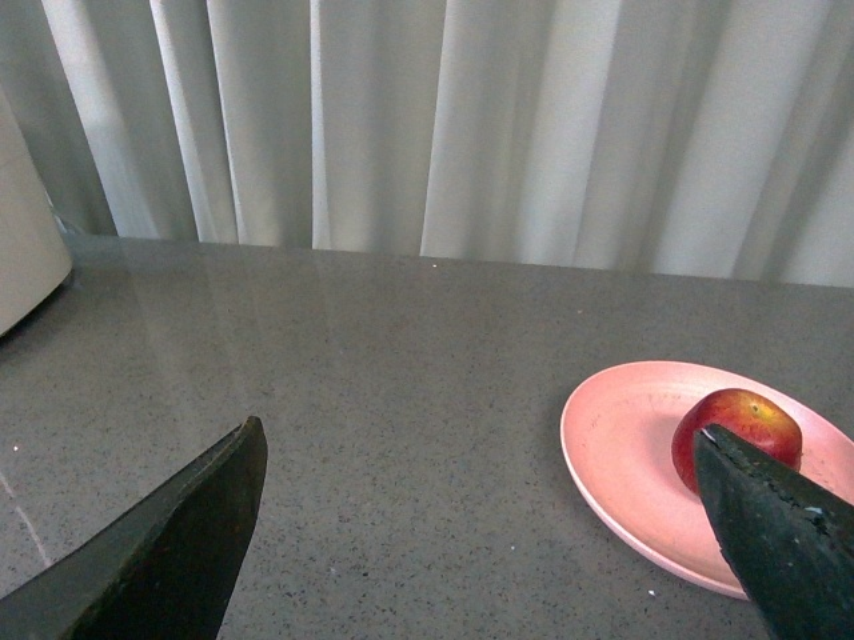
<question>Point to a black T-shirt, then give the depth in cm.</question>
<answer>I can't tell, because I don't see any black T-shirt.</answer>
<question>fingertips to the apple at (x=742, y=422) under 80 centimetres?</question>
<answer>Yes</answer>
